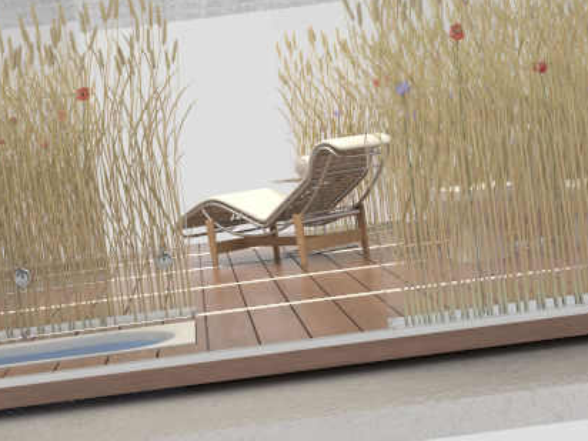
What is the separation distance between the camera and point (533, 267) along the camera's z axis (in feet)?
17.8

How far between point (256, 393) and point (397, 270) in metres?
0.78

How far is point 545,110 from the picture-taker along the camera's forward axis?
5382mm

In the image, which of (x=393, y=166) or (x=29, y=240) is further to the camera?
(x=29, y=240)

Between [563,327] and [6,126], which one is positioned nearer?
[563,327]

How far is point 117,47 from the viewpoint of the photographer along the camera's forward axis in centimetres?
645

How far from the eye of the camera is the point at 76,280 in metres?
6.50

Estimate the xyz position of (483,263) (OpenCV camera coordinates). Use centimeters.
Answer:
(79, 17, 540)

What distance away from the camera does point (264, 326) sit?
594 cm

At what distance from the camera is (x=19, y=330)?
21.3ft

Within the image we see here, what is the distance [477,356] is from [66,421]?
1752 millimetres

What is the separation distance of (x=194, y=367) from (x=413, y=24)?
1.70 metres

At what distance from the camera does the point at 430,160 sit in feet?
17.6

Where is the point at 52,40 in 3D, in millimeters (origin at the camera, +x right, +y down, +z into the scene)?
(-1248, -925, 6424)

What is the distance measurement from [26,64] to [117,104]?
1.69 feet

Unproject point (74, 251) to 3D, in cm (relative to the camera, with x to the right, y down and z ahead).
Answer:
(-113, 16, 649)

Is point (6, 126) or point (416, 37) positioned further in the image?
point (6, 126)

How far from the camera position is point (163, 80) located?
21.3 ft

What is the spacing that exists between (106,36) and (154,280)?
4.21ft

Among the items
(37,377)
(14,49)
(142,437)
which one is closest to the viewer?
(142,437)

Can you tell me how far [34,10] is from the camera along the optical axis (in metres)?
6.41

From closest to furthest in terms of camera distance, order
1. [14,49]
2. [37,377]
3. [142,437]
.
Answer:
[142,437] < [37,377] < [14,49]

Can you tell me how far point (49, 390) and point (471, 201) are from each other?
76.1 inches
